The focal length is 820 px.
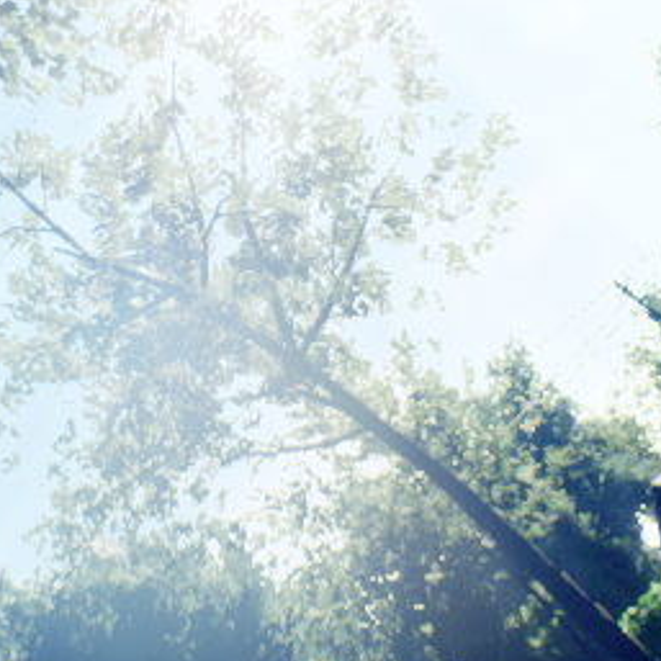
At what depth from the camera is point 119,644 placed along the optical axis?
209 feet

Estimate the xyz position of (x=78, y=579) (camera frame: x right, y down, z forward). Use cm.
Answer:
(-1922, 1799, 6196)

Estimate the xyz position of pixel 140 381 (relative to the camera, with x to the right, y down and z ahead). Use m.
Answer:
(-5.08, 1.20, 21.16)

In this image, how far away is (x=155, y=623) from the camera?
206 feet

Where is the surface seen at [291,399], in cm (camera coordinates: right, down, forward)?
(-136, 183, 2451)

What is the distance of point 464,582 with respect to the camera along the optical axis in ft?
216

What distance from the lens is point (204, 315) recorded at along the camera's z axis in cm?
1818

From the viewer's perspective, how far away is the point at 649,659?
17752mm

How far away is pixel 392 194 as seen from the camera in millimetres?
19766

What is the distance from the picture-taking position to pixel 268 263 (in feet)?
54.5

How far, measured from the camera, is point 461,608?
6358cm

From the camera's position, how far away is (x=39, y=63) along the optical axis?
14.7 metres
